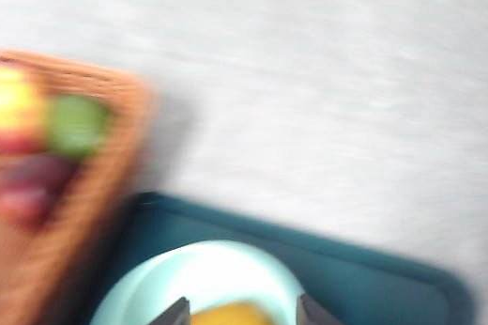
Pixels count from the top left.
Relative to the photo, should the green fruit seen at [78, 124] be pushed down or up so it arrives at the bowl seen at [211, 272]?
down
If the green fruit seen at [78, 124] were picked up and set down at the bowl seen at [211, 272], which way would it have moved across the image: left or right?
right
Is the green fruit seen at [78, 124] too wide for the fingers, given they open to 2.3 centimeters?
yes
